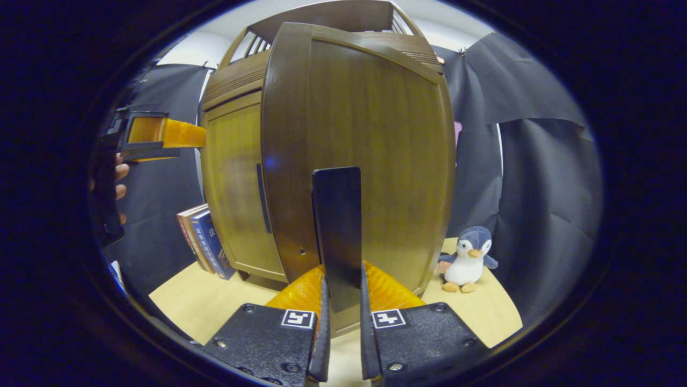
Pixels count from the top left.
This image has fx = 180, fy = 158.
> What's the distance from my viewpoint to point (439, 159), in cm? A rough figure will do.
Looks like 23 cm.
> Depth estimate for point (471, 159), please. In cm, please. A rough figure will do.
Somewhere near 66 cm.
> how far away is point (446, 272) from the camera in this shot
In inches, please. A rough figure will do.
About 16 in from the camera.
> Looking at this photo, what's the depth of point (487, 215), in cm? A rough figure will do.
Estimated at 71 cm.
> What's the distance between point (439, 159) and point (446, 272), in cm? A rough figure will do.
My estimate is 40 cm.
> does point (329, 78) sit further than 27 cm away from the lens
Nope
